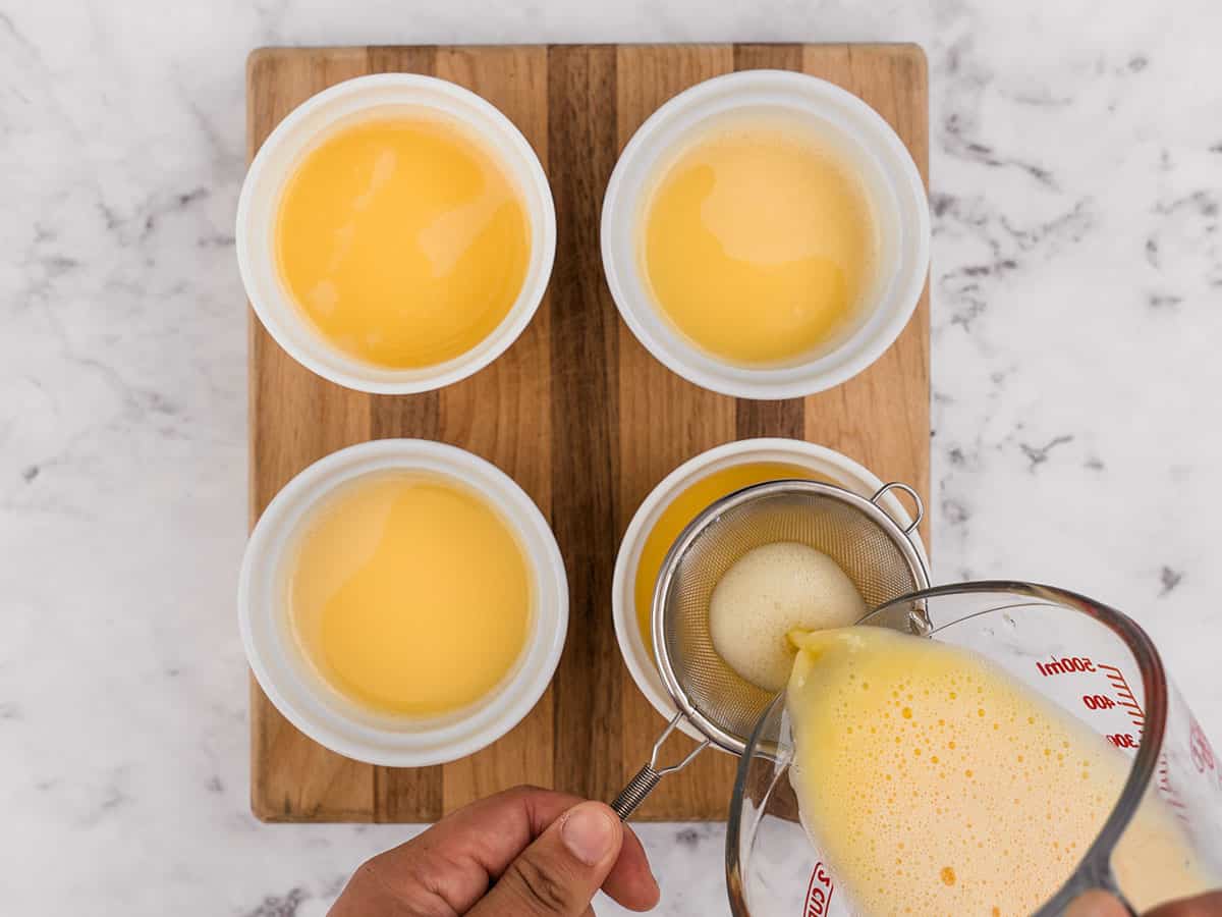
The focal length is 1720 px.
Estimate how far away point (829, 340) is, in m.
0.500
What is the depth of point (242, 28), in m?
0.536
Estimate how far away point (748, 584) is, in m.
0.487
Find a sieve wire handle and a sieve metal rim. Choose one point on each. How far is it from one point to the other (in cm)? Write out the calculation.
Sieve wire handle: pixel (652, 774), depth ≈ 47.0 cm
Sieve metal rim: pixel (710, 520), depth ≈ 48.1 cm
Difference across the image ≈ 7.1 cm
Depth difference = 48.1 - 47.0 = 1.1 cm
Straight-line distance = √(difference across the image² + depth difference²) = √(7.1² + 1.1²) = 7.2 cm
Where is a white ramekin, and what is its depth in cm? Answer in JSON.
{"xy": [880, 190], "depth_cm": 49.8}
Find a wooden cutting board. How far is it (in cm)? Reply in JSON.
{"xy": [564, 411], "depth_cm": 50.4}
